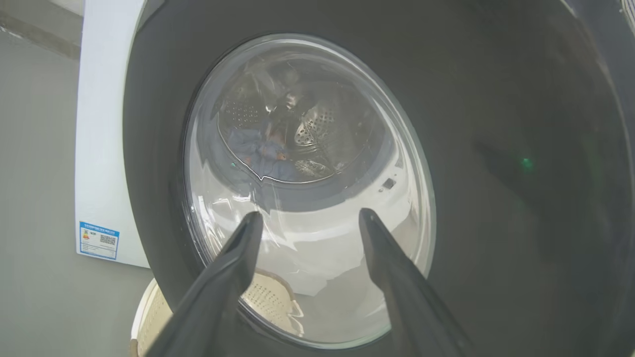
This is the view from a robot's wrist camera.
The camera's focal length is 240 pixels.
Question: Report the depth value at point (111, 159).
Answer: around 34.4 centimeters

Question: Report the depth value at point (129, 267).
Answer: around 49.9 centimeters

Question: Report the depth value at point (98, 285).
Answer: around 45.0 centimeters

